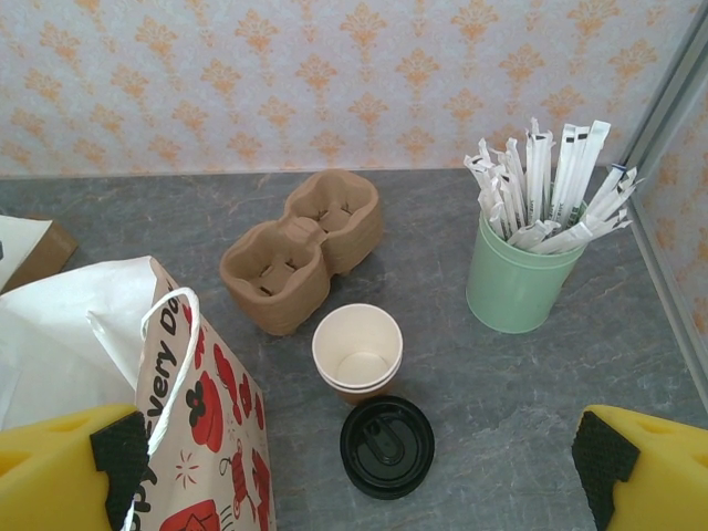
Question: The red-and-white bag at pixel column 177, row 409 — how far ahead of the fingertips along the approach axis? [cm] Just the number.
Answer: 13.0

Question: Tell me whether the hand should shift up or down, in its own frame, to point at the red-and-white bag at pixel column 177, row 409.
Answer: down

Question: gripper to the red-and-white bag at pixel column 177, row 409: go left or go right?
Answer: left

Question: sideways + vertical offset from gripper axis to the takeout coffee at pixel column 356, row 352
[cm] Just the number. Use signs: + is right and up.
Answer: (-0.2, -24.2)

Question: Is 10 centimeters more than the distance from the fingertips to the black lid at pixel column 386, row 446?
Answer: no

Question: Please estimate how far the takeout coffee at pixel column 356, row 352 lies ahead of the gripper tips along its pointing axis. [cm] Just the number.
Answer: 33.8

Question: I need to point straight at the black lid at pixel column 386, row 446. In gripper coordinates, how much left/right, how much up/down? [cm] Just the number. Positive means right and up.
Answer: (2.7, -27.6)

